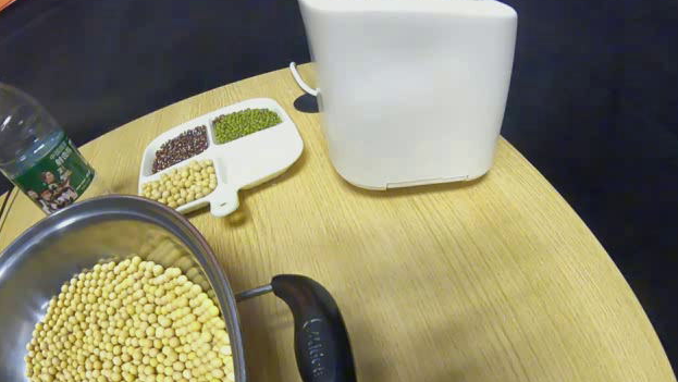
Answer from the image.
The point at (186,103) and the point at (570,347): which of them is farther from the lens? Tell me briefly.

The point at (186,103) sits farther back.

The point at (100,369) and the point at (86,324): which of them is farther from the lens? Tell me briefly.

The point at (86,324) sits farther back.

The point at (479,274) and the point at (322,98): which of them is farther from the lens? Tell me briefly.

The point at (322,98) sits farther back.

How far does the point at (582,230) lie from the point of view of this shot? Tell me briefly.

It's 22cm away.

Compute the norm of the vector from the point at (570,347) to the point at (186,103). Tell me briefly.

Just about 53cm.

